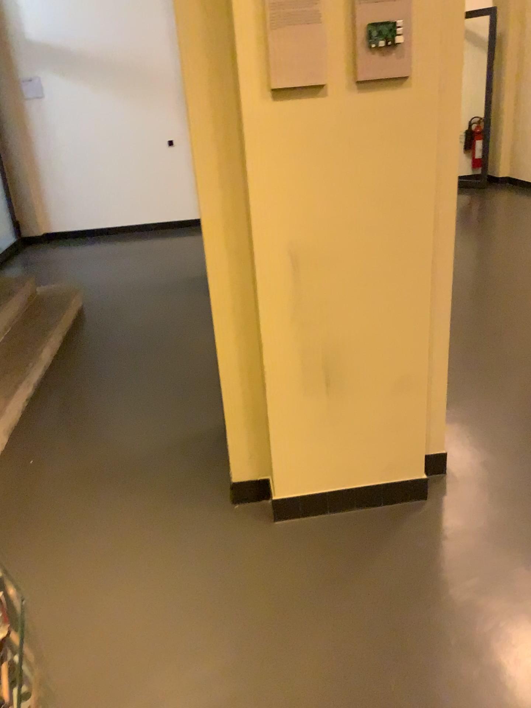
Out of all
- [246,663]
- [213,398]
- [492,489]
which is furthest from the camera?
[213,398]

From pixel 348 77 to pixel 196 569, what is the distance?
1.54 metres

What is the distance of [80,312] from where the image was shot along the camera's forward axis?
4336mm

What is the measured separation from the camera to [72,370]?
3461mm

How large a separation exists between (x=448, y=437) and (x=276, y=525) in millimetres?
943

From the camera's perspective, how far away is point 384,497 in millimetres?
2139

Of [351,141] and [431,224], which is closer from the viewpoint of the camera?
[351,141]

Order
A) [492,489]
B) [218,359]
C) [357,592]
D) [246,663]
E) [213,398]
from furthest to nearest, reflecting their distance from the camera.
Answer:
[213,398], [492,489], [218,359], [357,592], [246,663]

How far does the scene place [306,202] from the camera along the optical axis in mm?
1687

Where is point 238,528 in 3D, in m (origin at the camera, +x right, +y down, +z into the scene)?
(-0.09, 0.64, 2.09)

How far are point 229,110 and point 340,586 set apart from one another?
145cm

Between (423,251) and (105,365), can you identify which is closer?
(423,251)

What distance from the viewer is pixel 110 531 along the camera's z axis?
6.95ft

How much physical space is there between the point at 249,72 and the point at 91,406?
6.53 feet

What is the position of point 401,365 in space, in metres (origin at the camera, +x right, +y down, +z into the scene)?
(0.46, 0.06, 1.96)

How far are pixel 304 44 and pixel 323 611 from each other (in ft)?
5.13

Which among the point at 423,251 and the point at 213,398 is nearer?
the point at 423,251

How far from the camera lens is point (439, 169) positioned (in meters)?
1.84

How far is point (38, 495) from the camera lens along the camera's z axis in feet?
7.74

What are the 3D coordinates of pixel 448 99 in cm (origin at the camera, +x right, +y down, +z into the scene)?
(56, -76, 181)

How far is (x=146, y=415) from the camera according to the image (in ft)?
9.57

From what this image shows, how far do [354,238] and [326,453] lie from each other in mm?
744

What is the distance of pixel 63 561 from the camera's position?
1.99 m
